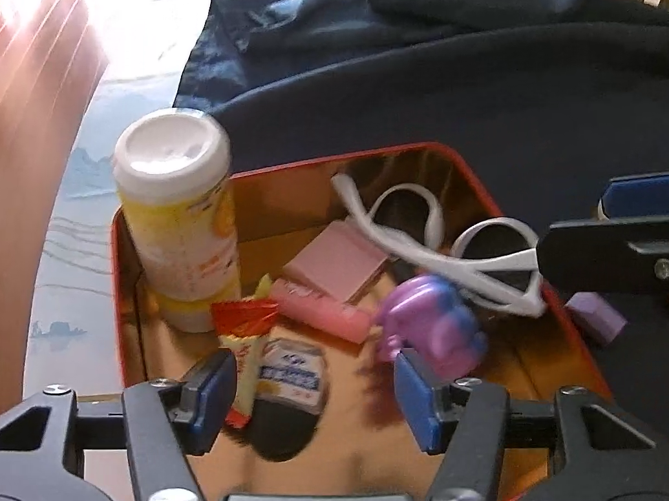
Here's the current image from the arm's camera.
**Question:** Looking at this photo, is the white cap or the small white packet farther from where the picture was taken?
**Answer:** the small white packet

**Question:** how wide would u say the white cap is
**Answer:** roughly 4.4cm

